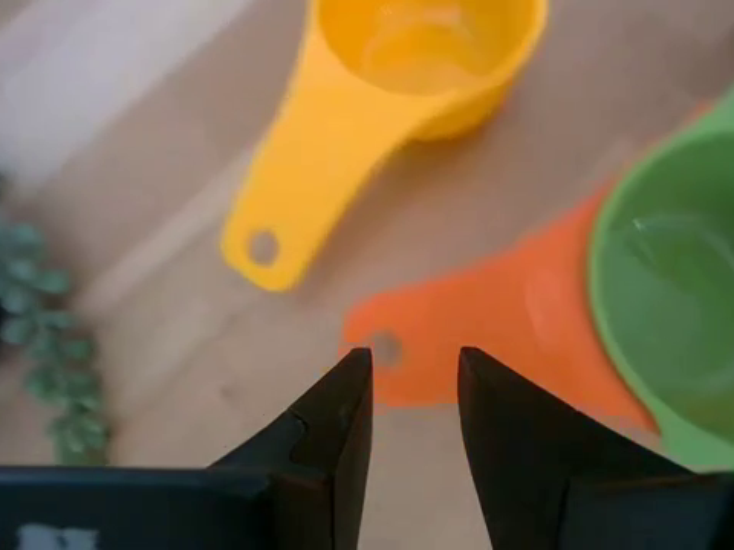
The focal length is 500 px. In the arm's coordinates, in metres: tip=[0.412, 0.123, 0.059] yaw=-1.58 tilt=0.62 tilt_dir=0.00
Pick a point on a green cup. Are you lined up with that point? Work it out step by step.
Green cup: at (721, 251)
Where the gripper would land if it went straight down: (399, 385)
Gap right in the picture ≈ 0.096 m
Gap up in the picture ≈ 0.037 m
Picture right, in the arm's axes = (cos(yaw), sin(yaw)) = (cos(-1.58), sin(-1.58)) = (-0.009, -1.000)
Picture up, in the arm's axes = (-sin(yaw), cos(yaw)) = (1.000, -0.009)
Move = gap right * picture right + gap up * picture up = 0.096 * (-0.009, -1.000) + 0.037 * (1.000, -0.009) = (0.036, -0.096) m
New position = tip + move = (0.412, 0.123) + (0.036, -0.096) = (0.448, 0.027) m
Length of the move = sqrt(0.036^2 + (-0.096)^2) = 0.103 m
Lined up (within 0.02 m)? 0.103 >= 0.02, so no
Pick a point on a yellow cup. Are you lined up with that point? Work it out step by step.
Yellow cup: at (409, 66)
Where the gripper would land if it went straight down: (399, 385)
Gap right in the picture ≈ 0.005 m
Gap up in the picture ≈ 0.117 m
Picture right, in the arm's axes = (cos(yaw), sin(yaw)) = (cos(-1.58), sin(-1.58)) = (-0.009, -1.000)
Picture up, in the arm's axes = (-sin(yaw), cos(yaw)) = (1.000, -0.009)
Move = gap right * picture right + gap up * picture up = 0.005 * (-0.009, -1.000) + 0.117 * (1.000, -0.009) = (0.117, -0.006) m
New position = tip + move = (0.412, 0.123) + (0.117, -0.006) = (0.529, 0.117) m
Length of the move = sqrt(0.117^2 + (-0.006)^2) = 0.117 m
Lined up (within 0.02 m)? 0.117 >= 0.02, so no
